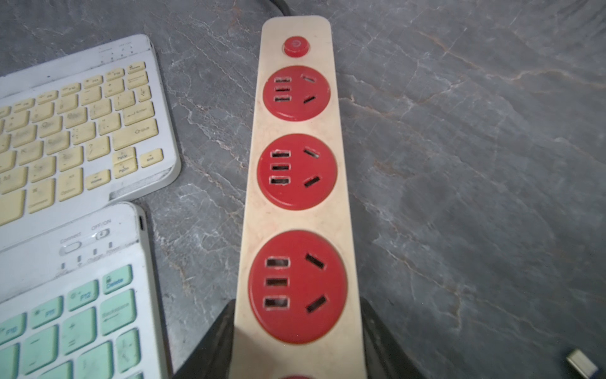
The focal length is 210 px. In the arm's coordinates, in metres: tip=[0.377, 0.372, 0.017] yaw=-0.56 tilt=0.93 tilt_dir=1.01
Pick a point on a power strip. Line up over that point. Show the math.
Power strip: at (294, 131)
Where the gripper would land: (298, 309)
Gap right in the picture ≈ -0.002 m
Gap up in the picture ≈ 0.074 m
Picture right, in the arm's axes = (cos(yaw), sin(yaw)) = (cos(-0.56), sin(-0.56)) = (0.847, -0.531)
Picture up, in the arm's axes = (-sin(yaw), cos(yaw)) = (0.531, 0.847)
Move = gap right * picture right + gap up * picture up = -0.002 * (0.847, -0.531) + 0.074 * (0.531, 0.847) = (0.038, 0.064) m
New position = tip + move = (0.377, 0.372) + (0.038, 0.064) = (0.415, 0.436) m
Distance to move = sqrt(0.038^2 + 0.064^2) = 0.074 m
Lined up already (within 0.02 m)? 0.074 >= 0.02, so no
